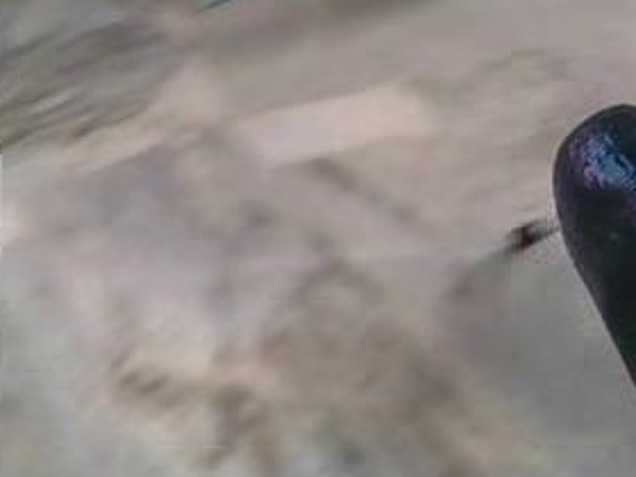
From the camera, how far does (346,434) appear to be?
39.26 inches

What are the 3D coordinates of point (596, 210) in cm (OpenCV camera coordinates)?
(2.8, -0.3, 9.8)

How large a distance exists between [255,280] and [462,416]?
282 millimetres

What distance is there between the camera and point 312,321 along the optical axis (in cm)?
108.9

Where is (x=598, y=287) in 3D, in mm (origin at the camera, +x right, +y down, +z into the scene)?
(28, 5, 100)

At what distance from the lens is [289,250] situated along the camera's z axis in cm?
115.6

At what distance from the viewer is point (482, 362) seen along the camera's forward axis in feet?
3.476

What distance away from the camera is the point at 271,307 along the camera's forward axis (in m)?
1.100

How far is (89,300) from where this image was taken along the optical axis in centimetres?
109.7

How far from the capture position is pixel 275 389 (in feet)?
3.377

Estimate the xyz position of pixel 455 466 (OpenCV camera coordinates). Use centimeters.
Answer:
(13.4, 22.5, 98.2)

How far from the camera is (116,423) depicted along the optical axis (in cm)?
99.6

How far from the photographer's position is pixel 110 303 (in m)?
1.098
